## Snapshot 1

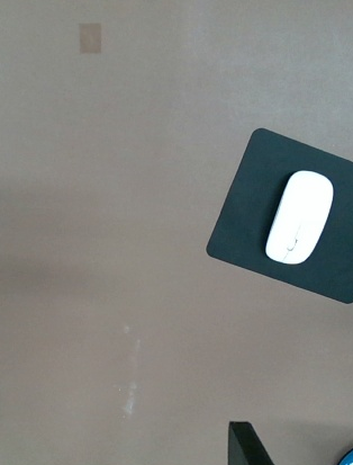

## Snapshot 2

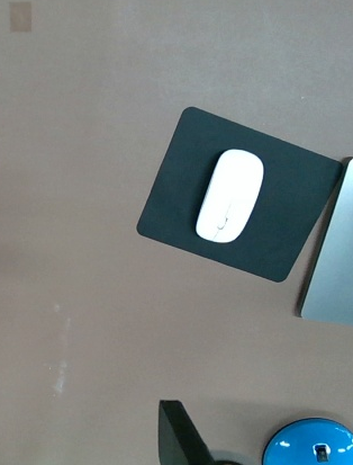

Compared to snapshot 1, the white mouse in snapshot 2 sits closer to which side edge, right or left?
left
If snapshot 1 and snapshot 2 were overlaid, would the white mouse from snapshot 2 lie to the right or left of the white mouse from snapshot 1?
left
